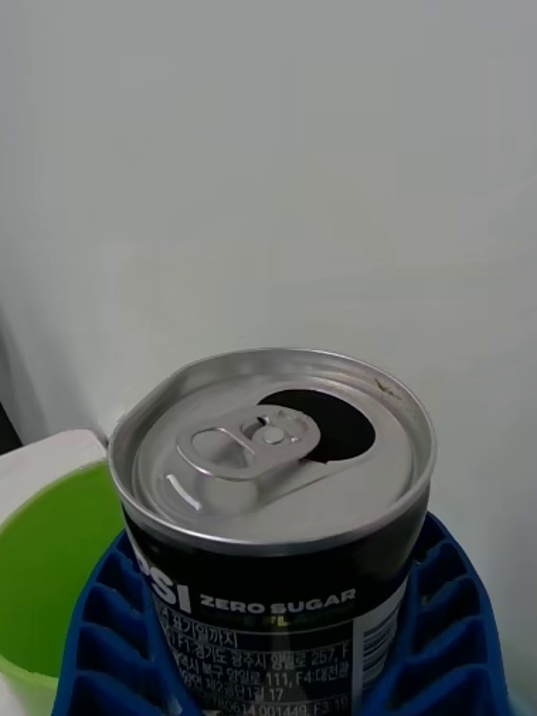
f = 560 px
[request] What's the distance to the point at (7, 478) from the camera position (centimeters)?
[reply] Close to 74.1 cm.
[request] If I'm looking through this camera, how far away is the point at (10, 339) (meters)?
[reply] About 1.365 m from the camera.
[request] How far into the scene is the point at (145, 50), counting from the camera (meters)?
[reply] Looks like 0.327 m.
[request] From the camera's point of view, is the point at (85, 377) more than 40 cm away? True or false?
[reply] true
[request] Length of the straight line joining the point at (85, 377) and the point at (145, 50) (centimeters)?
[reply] About 51.6 cm.
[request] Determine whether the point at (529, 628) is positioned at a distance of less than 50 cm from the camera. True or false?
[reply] true
